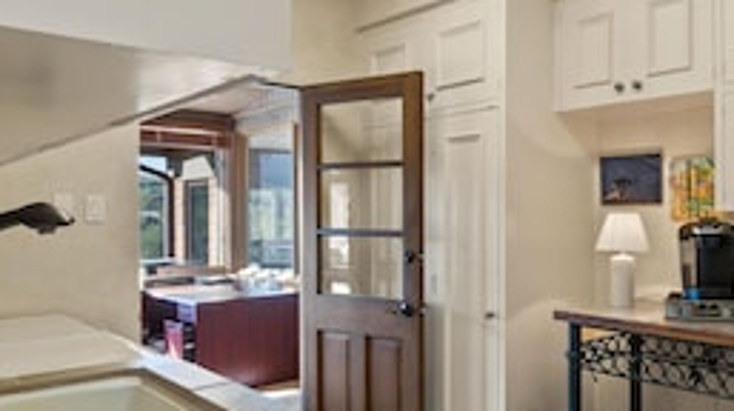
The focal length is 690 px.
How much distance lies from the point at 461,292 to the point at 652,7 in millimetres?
1616

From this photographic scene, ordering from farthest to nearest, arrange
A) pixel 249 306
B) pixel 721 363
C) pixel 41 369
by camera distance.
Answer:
pixel 249 306 → pixel 721 363 → pixel 41 369

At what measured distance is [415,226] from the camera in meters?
3.40

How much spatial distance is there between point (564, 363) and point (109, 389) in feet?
7.06

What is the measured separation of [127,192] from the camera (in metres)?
3.43

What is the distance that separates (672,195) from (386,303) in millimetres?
1502

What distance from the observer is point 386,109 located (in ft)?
12.1

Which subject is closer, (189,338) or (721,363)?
(721,363)

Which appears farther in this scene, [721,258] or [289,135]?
[289,135]

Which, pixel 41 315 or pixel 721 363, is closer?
pixel 721 363

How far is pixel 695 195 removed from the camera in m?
2.89

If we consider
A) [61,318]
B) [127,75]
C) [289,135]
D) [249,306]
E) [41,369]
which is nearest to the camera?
[127,75]

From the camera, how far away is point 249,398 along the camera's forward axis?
154 centimetres

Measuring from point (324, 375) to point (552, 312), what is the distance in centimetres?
134

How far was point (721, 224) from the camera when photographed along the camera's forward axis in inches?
97.7

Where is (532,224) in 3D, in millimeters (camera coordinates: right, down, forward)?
(800, 89, 3192)

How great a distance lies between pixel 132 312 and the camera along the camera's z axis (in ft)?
11.1

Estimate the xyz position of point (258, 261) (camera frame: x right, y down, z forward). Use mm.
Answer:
(-947, 564, 7519)

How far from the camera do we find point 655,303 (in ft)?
9.71

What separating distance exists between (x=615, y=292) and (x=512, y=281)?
18.9 inches

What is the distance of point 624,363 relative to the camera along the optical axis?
3.09 m

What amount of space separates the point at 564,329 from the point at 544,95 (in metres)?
1.16

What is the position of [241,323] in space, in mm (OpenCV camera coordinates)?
(-834, 896, 5670)
